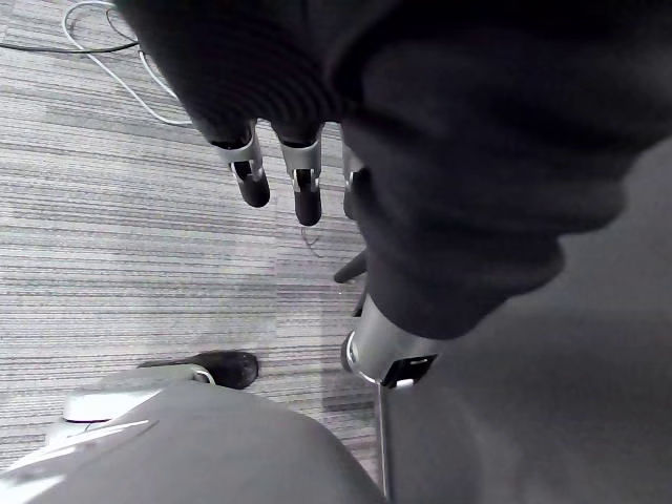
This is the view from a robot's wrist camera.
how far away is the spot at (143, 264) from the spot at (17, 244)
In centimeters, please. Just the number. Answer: 17.6
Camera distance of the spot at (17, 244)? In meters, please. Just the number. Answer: 0.482
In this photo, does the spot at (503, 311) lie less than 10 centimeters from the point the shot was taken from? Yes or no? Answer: no
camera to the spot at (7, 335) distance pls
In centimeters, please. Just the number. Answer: 46.0
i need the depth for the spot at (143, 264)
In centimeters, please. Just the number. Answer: 52.8
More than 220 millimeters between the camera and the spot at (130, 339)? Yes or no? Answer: yes
